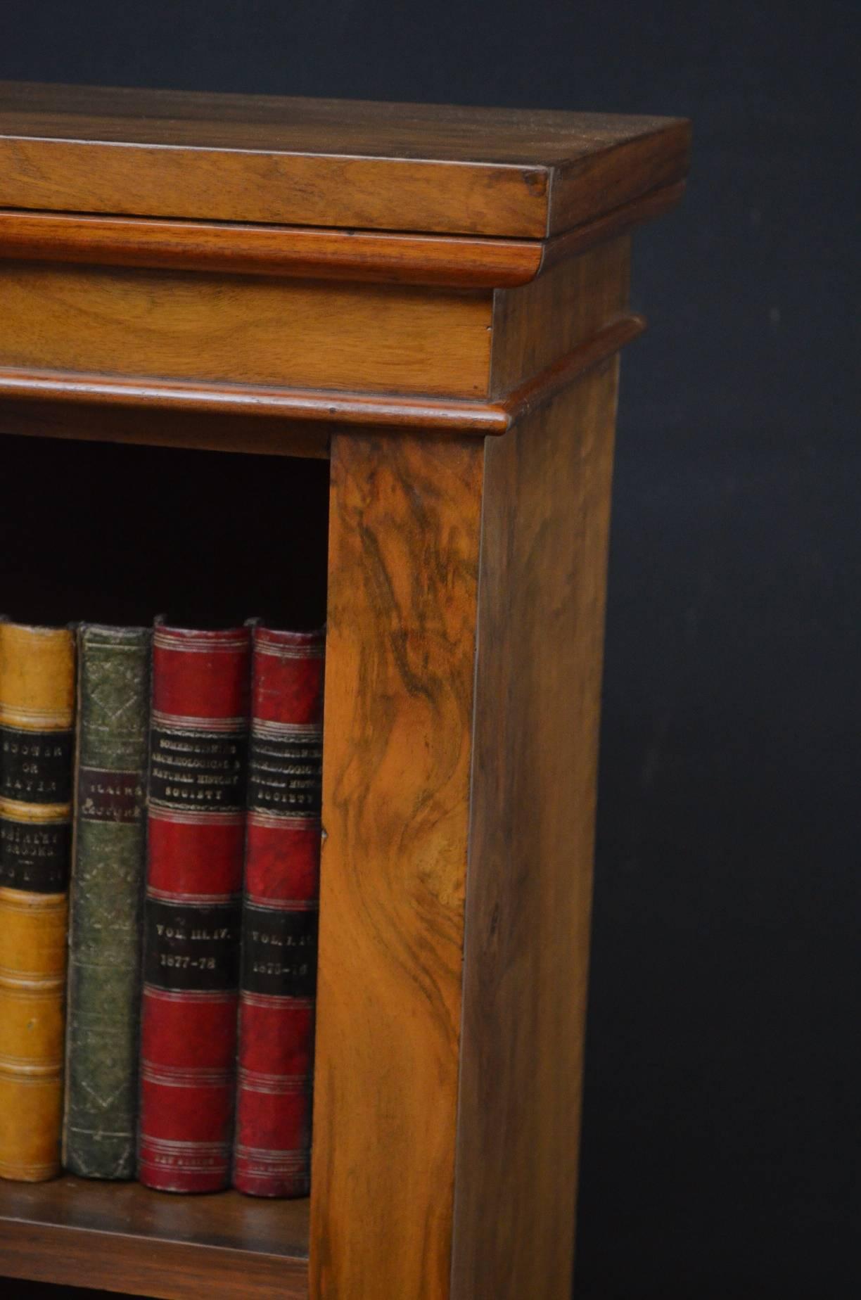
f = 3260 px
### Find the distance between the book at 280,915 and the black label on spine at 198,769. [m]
About 0.066 m.

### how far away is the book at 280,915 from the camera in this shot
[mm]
Roughly 1287 mm from the viewpoint.

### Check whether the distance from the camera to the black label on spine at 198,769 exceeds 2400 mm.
No

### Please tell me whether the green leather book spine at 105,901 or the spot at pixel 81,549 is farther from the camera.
It's the spot at pixel 81,549.

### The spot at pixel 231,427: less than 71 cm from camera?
No

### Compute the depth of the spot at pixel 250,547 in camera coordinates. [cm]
154.0 cm or so.

